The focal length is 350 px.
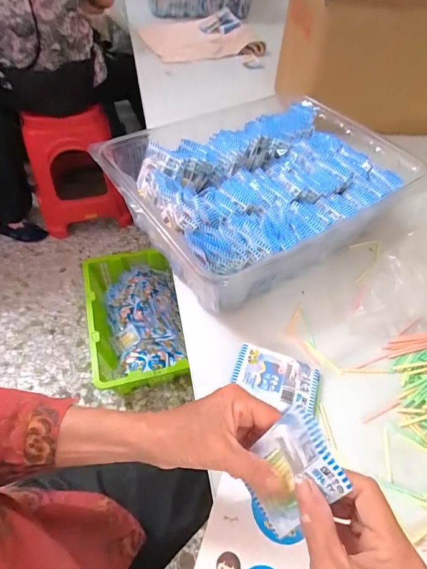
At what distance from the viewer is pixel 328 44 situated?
2.482 feet

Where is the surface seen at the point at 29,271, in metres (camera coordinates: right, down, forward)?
(-0.687, -0.051, 1.324)

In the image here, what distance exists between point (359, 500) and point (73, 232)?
142.6cm

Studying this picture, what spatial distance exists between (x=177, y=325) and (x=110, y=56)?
0.86 meters

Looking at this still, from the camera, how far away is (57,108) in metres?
1.13

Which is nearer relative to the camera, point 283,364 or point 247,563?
point 247,563

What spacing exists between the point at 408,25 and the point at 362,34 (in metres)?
0.08

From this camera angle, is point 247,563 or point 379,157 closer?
point 247,563

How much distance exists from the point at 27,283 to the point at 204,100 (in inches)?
35.00

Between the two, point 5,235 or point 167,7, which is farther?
point 5,235

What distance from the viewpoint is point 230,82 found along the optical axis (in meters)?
1.03

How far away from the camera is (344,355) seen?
1.605 feet

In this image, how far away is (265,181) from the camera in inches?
23.52

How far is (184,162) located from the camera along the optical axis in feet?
1.89

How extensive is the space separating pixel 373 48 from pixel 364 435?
0.76 meters

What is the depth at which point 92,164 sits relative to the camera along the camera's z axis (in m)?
1.21

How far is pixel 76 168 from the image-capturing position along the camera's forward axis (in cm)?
122.2

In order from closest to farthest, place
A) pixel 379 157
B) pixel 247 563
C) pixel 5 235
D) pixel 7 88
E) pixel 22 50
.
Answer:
1. pixel 247 563
2. pixel 379 157
3. pixel 22 50
4. pixel 7 88
5. pixel 5 235

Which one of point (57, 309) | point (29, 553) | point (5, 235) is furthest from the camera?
point (5, 235)

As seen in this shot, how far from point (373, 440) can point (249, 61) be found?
1.06m

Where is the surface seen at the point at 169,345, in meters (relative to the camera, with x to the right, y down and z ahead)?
(-0.139, 0.194, 1.112)

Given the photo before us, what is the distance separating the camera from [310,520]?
0.755 ft

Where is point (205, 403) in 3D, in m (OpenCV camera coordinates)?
(-0.007, 0.102, 0.301)
